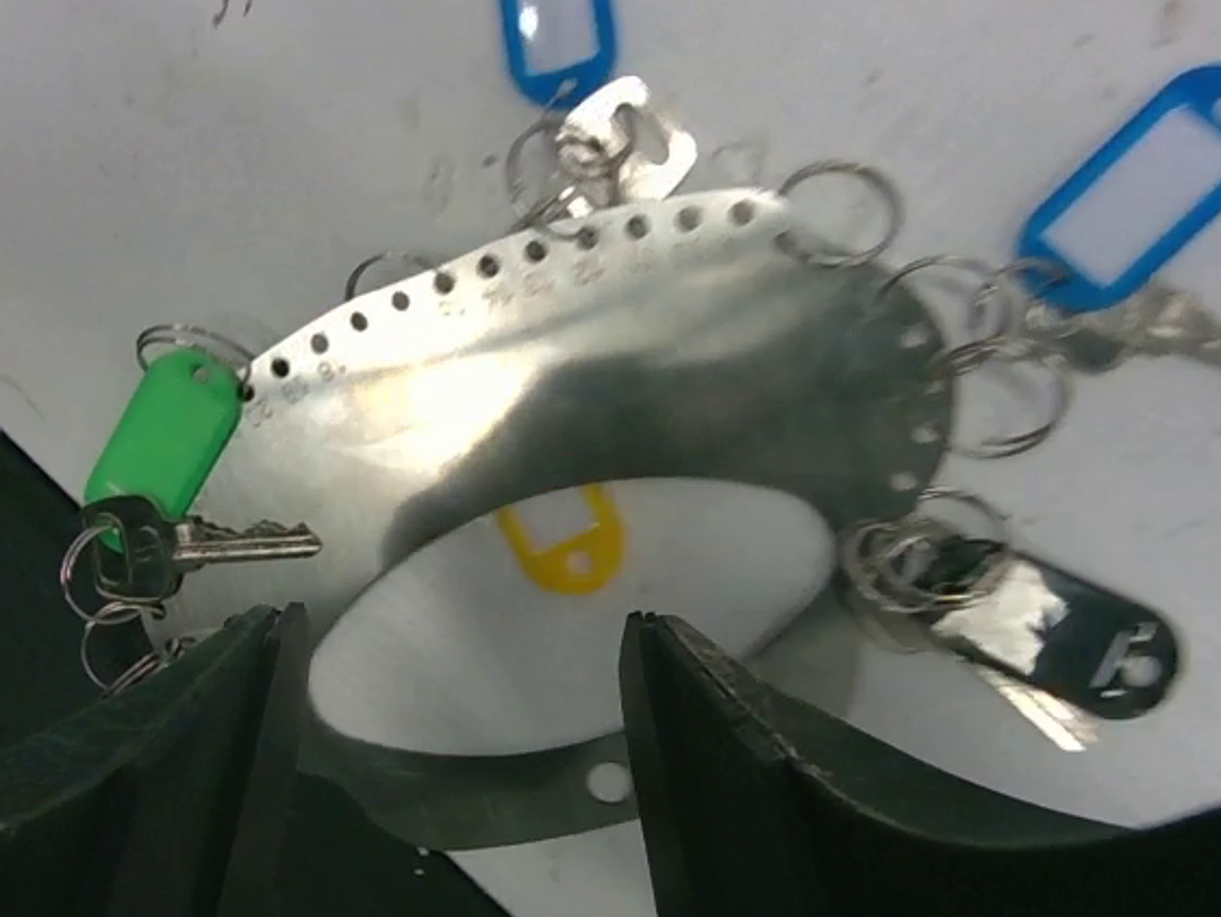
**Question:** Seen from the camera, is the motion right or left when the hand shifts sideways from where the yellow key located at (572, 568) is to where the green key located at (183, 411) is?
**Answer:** left

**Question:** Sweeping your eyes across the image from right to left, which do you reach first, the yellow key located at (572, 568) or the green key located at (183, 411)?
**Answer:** the yellow key

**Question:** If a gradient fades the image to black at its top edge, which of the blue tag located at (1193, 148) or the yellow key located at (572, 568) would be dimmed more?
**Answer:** the blue tag

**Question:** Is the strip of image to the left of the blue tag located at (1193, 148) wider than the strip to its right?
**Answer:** yes

